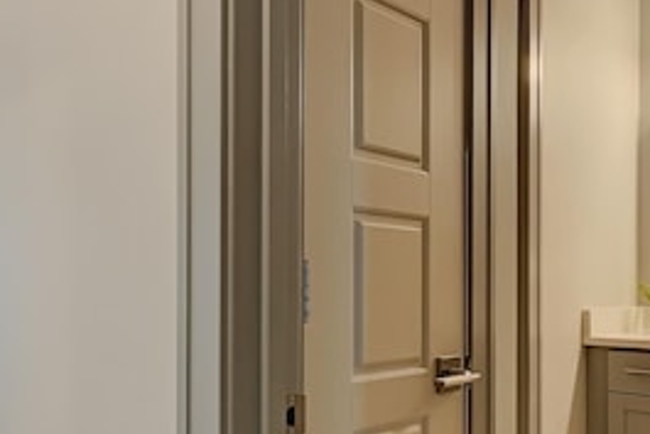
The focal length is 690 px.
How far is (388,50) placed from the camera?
125 cm

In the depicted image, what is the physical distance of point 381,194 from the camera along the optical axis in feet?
3.93

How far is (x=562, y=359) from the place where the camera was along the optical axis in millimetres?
2569

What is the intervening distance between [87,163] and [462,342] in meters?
0.79

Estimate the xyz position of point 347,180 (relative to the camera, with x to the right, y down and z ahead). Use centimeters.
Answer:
(3, -5, 111)

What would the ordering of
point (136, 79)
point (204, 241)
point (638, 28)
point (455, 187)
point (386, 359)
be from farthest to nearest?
point (638, 28) → point (455, 187) → point (386, 359) → point (136, 79) → point (204, 241)

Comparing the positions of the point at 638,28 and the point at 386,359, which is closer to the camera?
the point at 386,359

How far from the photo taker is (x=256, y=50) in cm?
87

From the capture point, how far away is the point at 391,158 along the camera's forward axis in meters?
1.24

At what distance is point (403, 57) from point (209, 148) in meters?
0.56

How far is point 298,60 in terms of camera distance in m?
0.91

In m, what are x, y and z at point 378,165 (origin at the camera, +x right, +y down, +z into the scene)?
(0.08, -0.08, 1.20)

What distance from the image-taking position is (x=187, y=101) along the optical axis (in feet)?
2.90

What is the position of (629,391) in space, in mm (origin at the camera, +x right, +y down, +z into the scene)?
(1106, 654, 2589)

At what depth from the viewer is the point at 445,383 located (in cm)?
128

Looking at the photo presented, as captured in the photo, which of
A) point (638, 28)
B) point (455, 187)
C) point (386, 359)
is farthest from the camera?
point (638, 28)

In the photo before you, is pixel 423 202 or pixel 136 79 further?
pixel 423 202

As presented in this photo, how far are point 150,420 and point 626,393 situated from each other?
2.19 m

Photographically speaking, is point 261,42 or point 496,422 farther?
point 496,422

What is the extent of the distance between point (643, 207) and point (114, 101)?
2647 mm

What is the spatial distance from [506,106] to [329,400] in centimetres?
78

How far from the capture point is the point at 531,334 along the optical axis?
231 cm

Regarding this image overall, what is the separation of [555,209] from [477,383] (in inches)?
52.5
